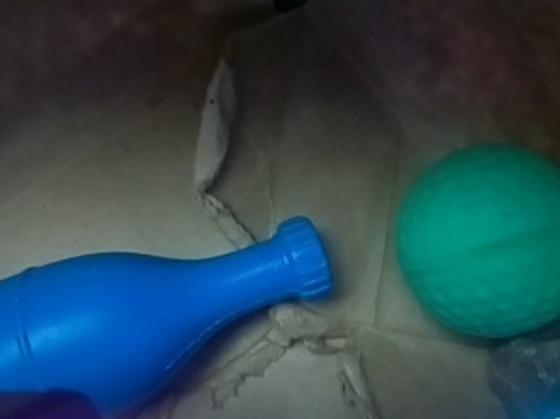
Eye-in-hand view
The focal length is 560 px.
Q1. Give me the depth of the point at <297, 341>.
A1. 12.7 centimeters

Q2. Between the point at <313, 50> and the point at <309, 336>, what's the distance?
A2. 7.0 centimeters

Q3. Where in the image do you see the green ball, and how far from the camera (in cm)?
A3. <494, 240>, 10.3 centimeters

